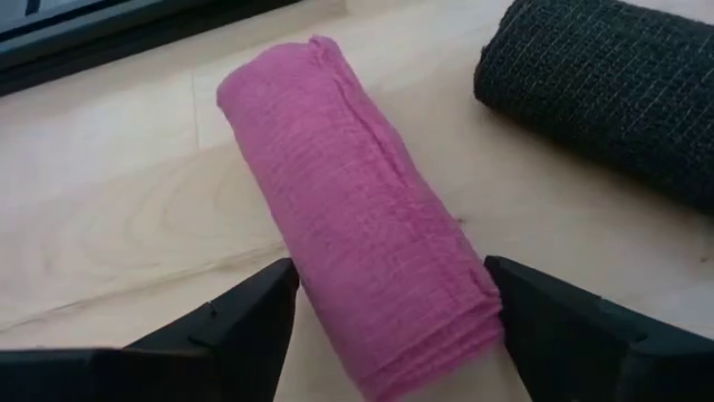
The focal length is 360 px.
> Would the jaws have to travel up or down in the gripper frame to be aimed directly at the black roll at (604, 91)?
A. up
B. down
A
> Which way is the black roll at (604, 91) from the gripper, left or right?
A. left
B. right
B
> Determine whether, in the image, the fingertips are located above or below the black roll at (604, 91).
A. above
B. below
B
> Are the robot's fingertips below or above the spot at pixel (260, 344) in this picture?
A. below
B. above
B
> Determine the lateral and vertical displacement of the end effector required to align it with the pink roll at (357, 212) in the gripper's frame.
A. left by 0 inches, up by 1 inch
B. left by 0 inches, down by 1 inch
A
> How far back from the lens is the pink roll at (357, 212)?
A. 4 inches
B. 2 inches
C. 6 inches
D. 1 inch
A
